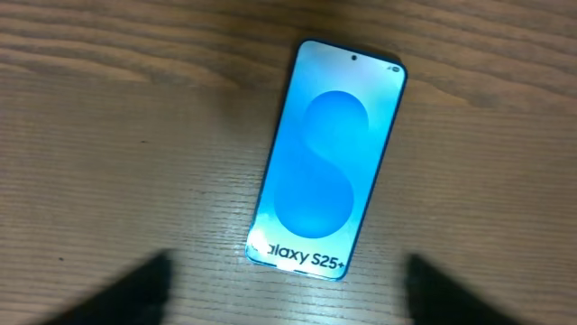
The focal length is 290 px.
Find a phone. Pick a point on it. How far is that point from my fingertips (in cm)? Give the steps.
Where the fingertips would meet: at (287, 266), depth ≈ 9.5 cm
Phone: at (347, 81), depth ≈ 18.8 cm
Forward = object depth - fingertip depth = 18.8 - 9.5 = 9.3 cm
Right of the fingertips ≈ 3.7 cm
Down from the fingertips ≈ -8.6 cm
Straight-line distance = sqrt(forward^2 + right^2 + down^2) = sqrt(9.3^2 + 3.7^2 + (-8.6)^2) = 13.2 cm
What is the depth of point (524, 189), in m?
0.214
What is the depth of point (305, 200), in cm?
20.0
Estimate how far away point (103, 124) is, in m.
0.196
